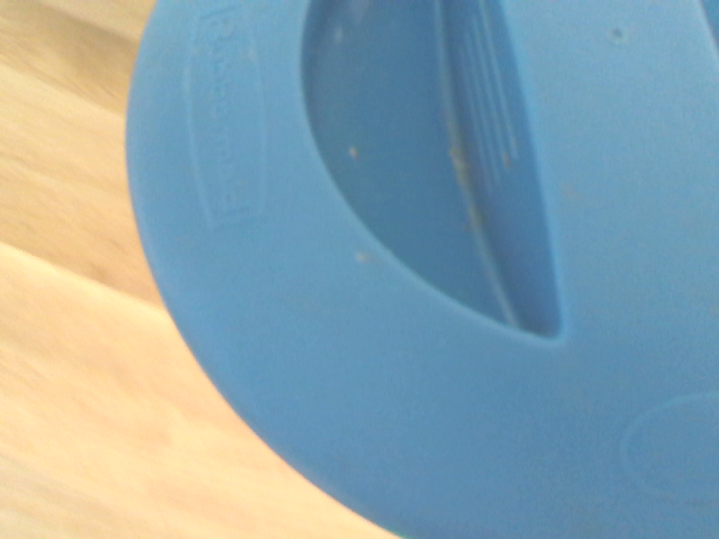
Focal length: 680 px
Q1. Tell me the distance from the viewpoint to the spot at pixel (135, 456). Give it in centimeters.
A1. 37.5 cm

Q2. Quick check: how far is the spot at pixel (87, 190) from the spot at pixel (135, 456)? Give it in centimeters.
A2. 15.7 cm

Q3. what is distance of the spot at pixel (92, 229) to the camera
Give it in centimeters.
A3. 39.9 cm

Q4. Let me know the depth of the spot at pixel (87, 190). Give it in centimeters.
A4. 40.7 cm

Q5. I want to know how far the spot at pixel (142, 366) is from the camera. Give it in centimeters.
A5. 38.2 cm

